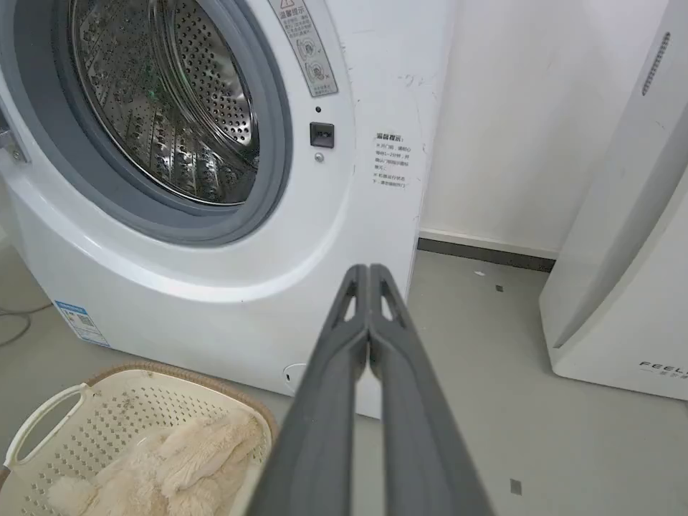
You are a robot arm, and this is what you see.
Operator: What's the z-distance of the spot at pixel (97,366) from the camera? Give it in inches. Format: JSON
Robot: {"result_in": 27.0}
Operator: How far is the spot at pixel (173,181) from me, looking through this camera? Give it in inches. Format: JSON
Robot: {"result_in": 26.4}
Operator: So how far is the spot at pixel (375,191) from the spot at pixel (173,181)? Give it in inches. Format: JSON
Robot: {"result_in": 19.6}
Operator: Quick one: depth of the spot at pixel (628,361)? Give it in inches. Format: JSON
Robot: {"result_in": 22.3}
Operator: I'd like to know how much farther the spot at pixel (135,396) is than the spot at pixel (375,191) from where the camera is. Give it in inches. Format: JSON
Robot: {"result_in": 8.6}
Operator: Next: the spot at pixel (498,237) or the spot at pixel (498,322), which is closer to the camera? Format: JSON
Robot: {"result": "spot at pixel (498,322)"}
